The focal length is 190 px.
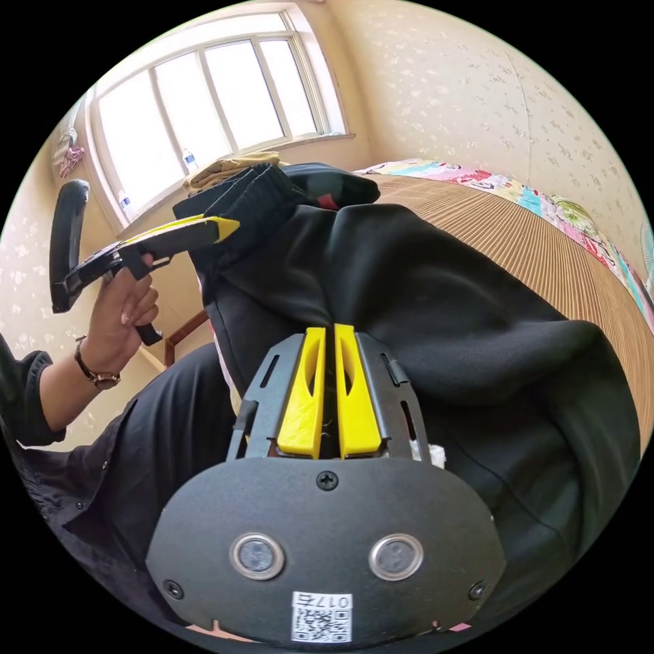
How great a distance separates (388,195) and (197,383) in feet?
2.441

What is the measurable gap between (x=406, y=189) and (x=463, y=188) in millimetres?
276

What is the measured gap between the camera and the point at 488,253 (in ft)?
0.862

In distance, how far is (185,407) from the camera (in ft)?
0.810

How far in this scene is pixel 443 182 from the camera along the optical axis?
60.7 cm

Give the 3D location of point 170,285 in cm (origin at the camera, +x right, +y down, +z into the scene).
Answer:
(-135.0, -40.7, 129.0)

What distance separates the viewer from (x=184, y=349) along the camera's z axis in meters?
1.513

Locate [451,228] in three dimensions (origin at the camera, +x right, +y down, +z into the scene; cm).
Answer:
(27.2, -22.9, 33.0)

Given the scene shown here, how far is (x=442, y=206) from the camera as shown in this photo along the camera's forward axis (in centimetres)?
41.6

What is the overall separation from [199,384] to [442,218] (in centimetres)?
62.9

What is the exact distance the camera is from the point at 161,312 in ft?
4.466

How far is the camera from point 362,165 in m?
1.442

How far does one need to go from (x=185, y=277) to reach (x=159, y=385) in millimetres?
1514

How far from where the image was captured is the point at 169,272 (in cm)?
122.2

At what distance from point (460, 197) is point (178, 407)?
930 millimetres

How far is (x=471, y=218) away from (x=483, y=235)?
4.02 inches

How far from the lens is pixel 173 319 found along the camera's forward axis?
1.477 metres

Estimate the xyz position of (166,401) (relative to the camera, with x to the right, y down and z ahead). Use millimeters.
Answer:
(-271, 115, 242)
